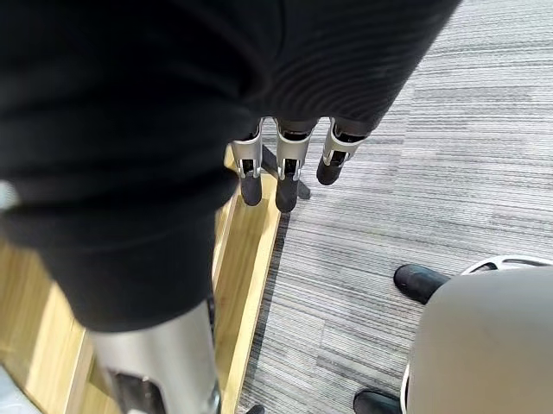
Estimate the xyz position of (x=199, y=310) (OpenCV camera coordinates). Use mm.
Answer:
(-18, 24, 66)

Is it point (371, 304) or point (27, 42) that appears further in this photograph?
point (371, 304)

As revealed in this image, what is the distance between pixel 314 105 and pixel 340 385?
0.628 m

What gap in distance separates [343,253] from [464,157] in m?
0.303

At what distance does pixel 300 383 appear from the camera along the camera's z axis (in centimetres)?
58.4

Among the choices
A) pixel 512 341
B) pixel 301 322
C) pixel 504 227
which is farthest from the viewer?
pixel 301 322

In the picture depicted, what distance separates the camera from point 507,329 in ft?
0.436

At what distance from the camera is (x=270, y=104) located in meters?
0.066

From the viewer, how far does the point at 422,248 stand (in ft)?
1.705

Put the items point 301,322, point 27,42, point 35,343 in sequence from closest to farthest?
point 27,42 → point 35,343 → point 301,322

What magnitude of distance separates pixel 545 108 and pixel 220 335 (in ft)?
2.542

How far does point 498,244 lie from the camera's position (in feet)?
1.536

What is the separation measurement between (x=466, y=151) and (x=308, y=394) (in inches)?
23.73

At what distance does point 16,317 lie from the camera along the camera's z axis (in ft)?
1.046

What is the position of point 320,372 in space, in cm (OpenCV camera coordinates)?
(11.2, 33.9, 56.8)

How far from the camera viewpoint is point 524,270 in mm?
154

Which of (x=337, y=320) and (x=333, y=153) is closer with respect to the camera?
(x=333, y=153)

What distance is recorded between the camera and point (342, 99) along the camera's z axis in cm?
6.8

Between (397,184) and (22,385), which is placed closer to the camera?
(22,385)

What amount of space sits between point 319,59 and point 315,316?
60.6 centimetres

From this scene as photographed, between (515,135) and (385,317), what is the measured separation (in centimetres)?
42.3

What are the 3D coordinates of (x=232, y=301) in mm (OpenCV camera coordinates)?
(-81, 186, 574)

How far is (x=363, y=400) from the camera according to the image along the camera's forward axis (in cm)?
51.0
